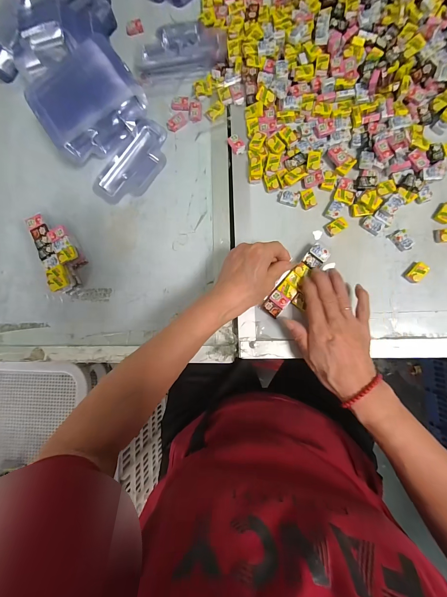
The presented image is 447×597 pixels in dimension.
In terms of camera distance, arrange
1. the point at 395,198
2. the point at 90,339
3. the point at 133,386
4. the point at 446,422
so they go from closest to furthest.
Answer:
the point at 133,386 → the point at 395,198 → the point at 90,339 → the point at 446,422

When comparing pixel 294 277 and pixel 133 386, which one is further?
pixel 294 277

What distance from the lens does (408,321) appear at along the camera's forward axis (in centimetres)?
34.5

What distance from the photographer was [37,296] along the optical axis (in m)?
0.42

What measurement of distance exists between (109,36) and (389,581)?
73.2 centimetres

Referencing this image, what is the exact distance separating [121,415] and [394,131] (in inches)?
19.32

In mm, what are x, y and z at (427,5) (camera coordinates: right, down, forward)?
(265, -379, 339)

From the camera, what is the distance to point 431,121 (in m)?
0.36

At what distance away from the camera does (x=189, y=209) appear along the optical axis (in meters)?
0.40

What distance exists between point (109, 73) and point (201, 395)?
506 millimetres

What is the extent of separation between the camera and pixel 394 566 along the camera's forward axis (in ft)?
0.60

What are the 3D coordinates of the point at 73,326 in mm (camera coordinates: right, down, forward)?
(-235, 44, 409)

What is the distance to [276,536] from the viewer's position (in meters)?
0.20

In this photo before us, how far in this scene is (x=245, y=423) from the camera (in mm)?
360

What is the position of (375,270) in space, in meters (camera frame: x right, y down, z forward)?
(0.210, -0.039, 0.360)

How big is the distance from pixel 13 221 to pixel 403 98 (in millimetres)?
612

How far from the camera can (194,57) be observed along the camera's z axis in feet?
1.33

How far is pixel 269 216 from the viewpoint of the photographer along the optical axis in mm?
375

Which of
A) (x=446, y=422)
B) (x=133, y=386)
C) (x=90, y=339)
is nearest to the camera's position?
(x=133, y=386)

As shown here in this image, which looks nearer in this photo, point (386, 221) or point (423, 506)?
point (423, 506)

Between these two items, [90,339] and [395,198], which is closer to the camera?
[395,198]

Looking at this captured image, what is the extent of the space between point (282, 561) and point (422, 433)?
0.19 metres

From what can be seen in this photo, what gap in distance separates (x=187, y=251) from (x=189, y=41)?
1.078 feet
